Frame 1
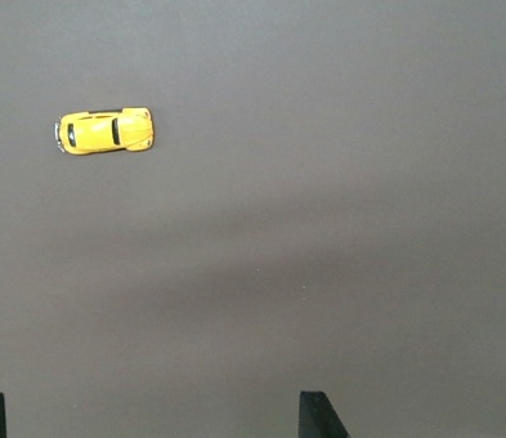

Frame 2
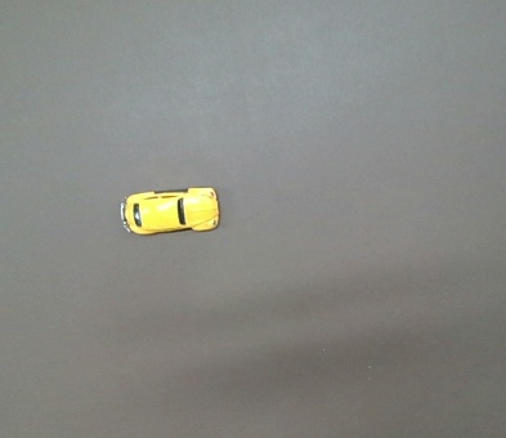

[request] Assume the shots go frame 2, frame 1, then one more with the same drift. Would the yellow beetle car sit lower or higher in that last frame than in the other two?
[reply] higher
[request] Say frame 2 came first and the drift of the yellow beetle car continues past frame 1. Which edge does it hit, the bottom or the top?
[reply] the top
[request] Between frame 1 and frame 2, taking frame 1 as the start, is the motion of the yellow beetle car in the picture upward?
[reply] no
